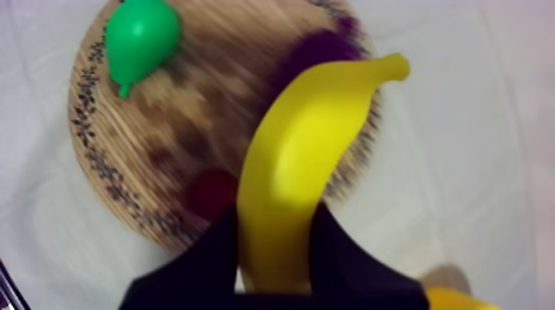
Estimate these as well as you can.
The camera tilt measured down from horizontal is 78°.
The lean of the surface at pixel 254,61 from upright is 89°.
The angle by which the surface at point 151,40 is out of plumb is 52°.
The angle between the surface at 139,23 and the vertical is 80°.
